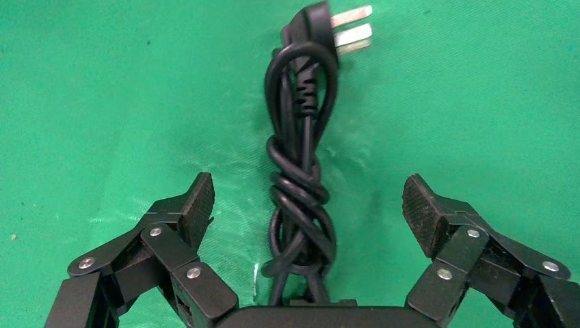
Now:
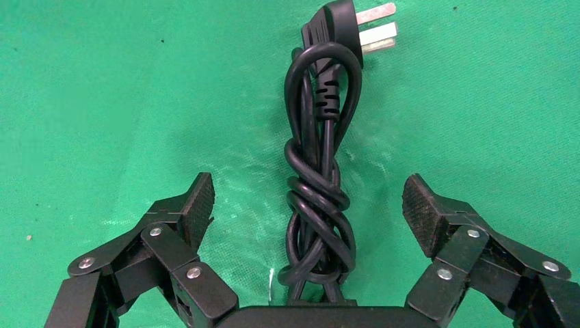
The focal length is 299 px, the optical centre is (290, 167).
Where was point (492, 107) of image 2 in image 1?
[465, 105]
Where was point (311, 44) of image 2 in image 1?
[290, 43]
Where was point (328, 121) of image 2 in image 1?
[308, 118]
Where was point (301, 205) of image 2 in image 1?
[283, 199]
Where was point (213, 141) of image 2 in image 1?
[198, 139]
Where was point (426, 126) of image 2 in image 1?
[403, 123]
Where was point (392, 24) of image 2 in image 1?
[367, 26]
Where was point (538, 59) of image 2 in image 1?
[507, 59]
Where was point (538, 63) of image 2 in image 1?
[507, 63]
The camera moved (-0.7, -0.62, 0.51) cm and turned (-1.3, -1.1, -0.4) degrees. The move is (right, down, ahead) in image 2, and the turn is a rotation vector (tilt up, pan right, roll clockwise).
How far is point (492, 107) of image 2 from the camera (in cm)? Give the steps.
In image 1: (465, 105)
Lens distortion: small
Without the rotation = (465, 105) rotated by (1.3, 1.1, 0.4) degrees = (474, 98)
Shift in x = 474 - 492 = -18 px
Pixels from centre = 474 - 290 = 184 px
Depth = (focal length * move right - pixels from centre * move ahead) / shift = (299 * (-0.7) - 184 * 0.51) / (-18) = (-209.3 - 93.84) / (-18) = -303.14 / (-18) = 16.8 cm
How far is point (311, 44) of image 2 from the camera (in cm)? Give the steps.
In image 1: (290, 43)
Lens distortion: small
Without the rotation = (290, 43) rotated by (1.3, 1.1, 0.4) degrees = (297, 35)
Shift in x = 297 - 311 = -14 px
Pixels from centre = 297 - 290 = 7 px
Depth = (focal length * move right - pixels from centre * move ahead) / shift = (299 * (-0.7) - 7 * 0.51) / (-14) = (-209.3 - 3.57) / (-14) = -212.87 / (-14) = 15.2 cm
